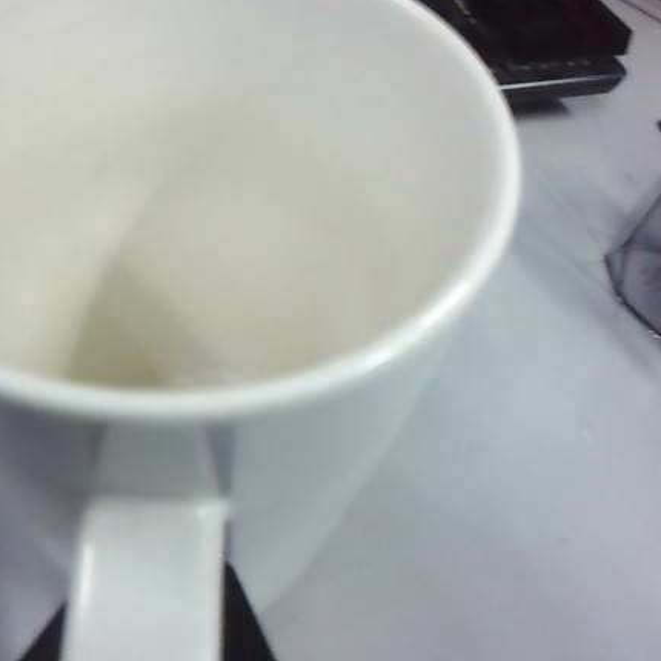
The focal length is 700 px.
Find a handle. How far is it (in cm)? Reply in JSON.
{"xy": [143, 571], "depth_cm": 8.2}
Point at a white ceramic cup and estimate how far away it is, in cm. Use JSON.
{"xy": [156, 168], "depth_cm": 14.3}
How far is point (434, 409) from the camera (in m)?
0.23
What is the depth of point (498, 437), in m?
0.23
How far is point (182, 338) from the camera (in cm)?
17.0
